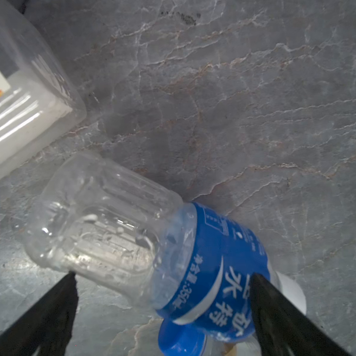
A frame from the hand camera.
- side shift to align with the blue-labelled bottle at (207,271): Right 0.02 m.
